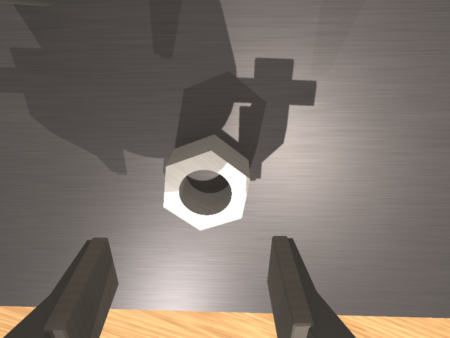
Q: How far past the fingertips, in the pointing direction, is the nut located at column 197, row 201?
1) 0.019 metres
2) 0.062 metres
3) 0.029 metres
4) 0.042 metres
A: 4
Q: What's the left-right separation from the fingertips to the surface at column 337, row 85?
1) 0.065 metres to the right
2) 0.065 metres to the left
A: 1
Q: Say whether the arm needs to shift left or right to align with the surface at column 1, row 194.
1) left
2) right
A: 1
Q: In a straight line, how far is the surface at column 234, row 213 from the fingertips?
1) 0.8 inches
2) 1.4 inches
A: 2
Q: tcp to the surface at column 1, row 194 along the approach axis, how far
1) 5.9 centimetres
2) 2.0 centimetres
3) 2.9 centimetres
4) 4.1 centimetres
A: 1
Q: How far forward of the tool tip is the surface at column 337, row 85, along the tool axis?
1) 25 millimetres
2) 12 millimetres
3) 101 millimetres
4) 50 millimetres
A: 4
